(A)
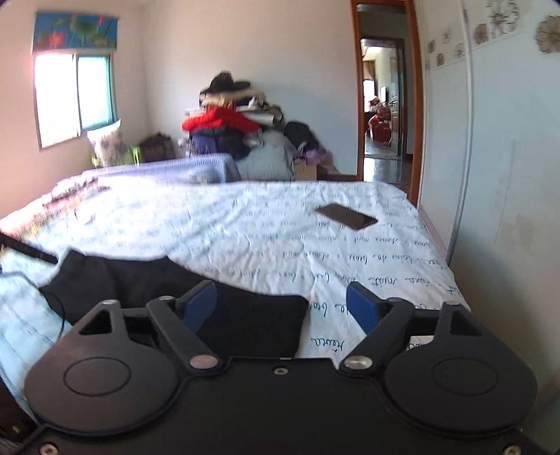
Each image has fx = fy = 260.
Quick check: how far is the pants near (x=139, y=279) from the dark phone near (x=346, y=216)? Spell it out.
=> forty-nine centimetres
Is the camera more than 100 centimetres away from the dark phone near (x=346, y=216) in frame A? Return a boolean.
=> false
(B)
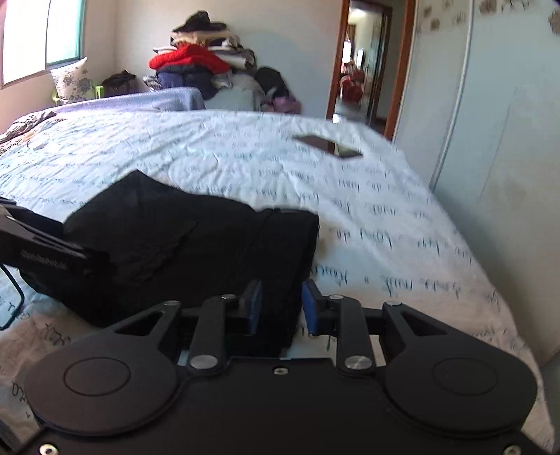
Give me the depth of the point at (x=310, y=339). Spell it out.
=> seventeen centimetres
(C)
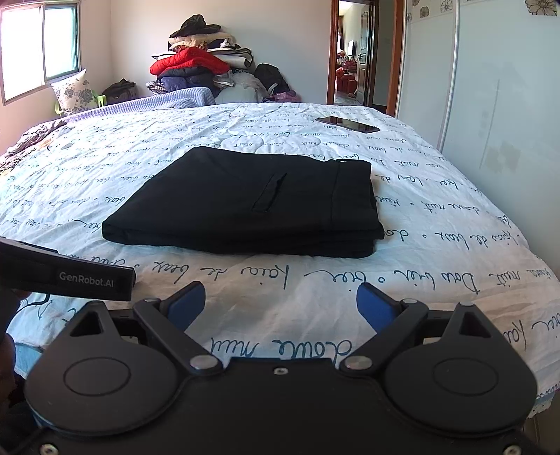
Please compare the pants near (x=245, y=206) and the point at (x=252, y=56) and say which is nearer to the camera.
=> the pants near (x=245, y=206)
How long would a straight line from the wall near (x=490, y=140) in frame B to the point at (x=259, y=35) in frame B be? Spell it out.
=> two hundred forty-three centimetres
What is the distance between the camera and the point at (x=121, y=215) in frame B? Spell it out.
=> twenty-five centimetres
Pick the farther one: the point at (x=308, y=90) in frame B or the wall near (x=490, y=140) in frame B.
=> the point at (x=308, y=90) in frame B
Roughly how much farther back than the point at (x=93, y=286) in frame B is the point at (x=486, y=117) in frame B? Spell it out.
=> thirty-six centimetres
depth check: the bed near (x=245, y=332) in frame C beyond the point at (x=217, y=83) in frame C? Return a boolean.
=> false
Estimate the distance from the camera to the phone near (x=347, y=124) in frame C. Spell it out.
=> sixty centimetres
